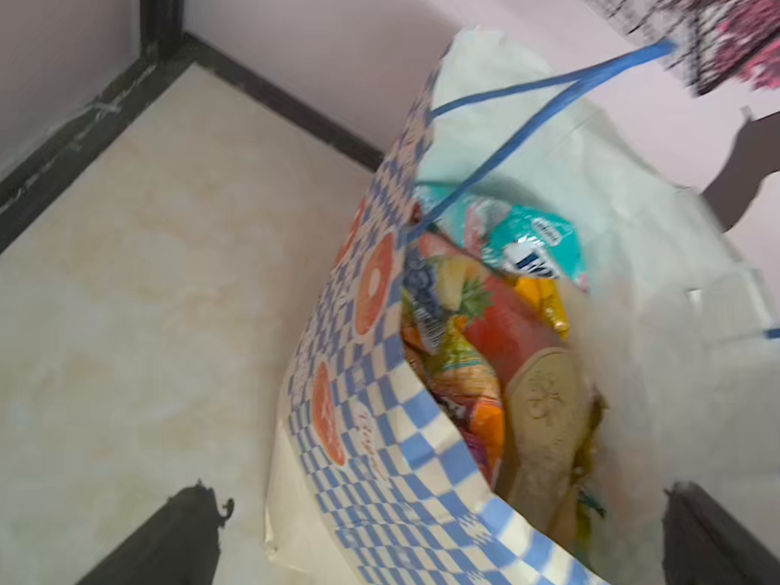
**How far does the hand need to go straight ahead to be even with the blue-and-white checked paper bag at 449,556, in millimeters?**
68mm ahead.

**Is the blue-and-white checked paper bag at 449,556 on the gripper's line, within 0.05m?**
No

